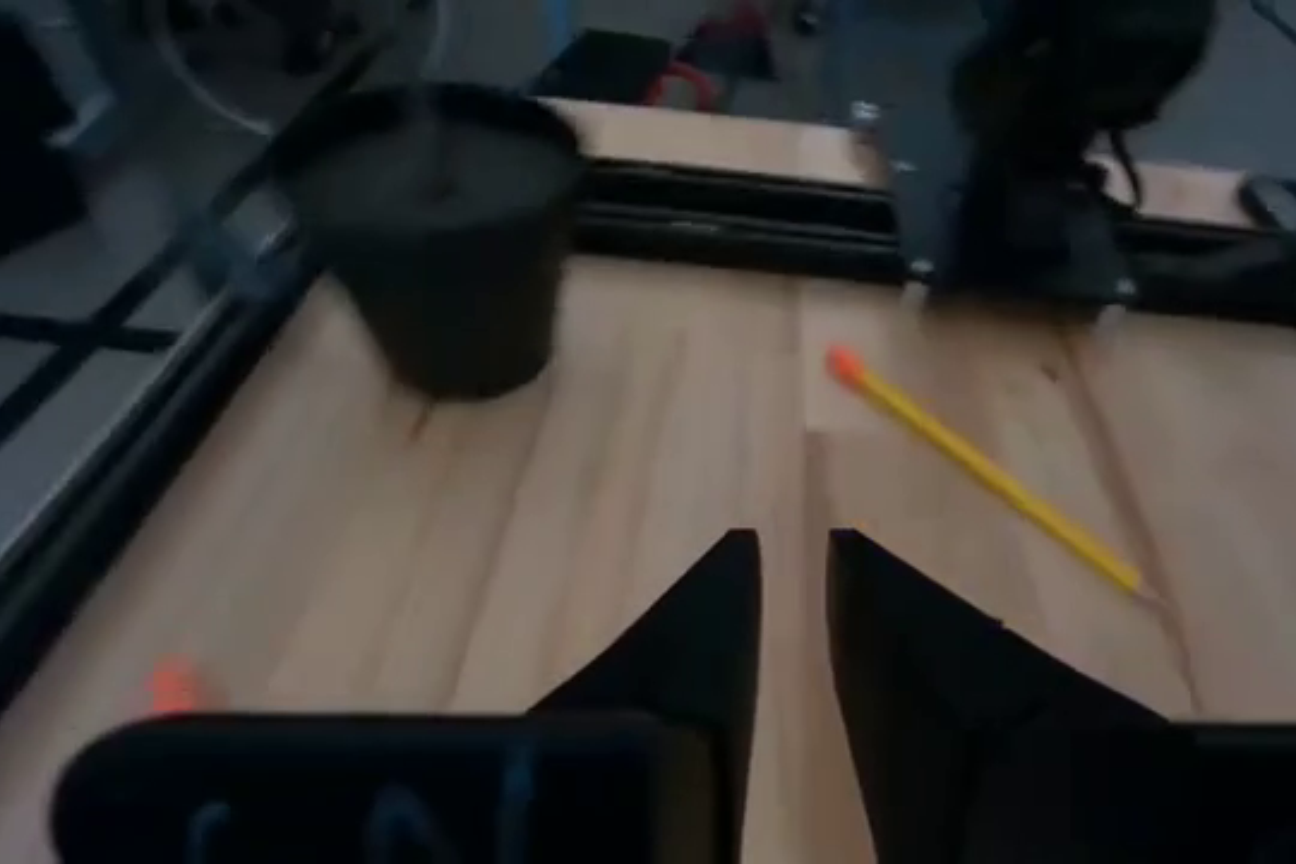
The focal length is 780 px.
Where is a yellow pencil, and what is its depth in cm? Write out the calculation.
Position in the image: (982, 469)
Edge pixels: (829, 354), (1139, 590)
Size in pixels = sqrt((1139 - 829)**2 + (590 - 354)**2) = 390 px
Actual size ~ 16.9 cm
Distance = focal length * actual size / size in pixels = 780 * 16.9 / 390 = 33.8 cm
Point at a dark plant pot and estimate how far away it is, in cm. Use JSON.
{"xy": [442, 229], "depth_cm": 26.8}
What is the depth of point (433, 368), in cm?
32.4
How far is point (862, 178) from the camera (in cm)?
50.1
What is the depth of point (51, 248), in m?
1.722
